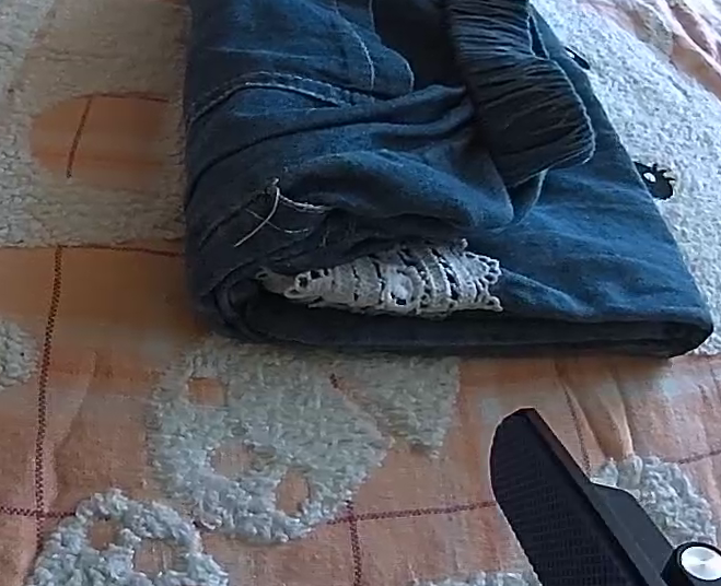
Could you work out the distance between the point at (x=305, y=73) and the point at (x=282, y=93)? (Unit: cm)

Around 1.2 cm.

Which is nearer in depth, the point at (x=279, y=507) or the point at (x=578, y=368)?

The point at (x=279, y=507).

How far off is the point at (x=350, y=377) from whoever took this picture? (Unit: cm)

Around 19.2 cm.

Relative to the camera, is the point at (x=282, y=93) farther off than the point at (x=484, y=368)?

No.

